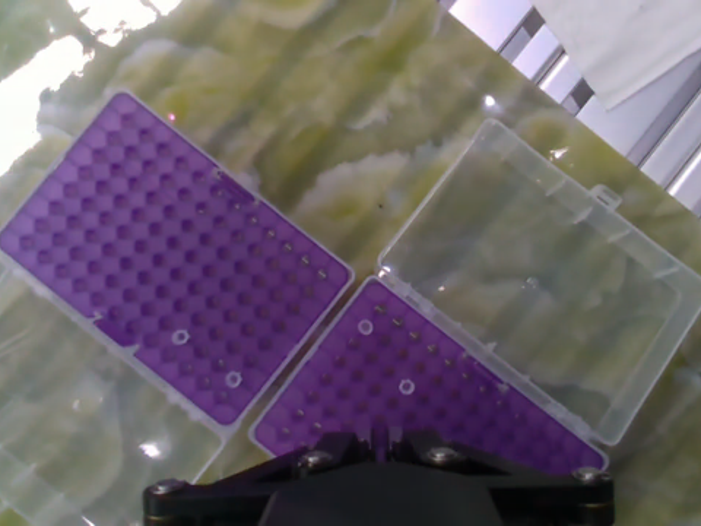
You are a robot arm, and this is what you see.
I need the width of the purple holder at column 158, row 247. Use centimetres. Answer: 8.0 cm.
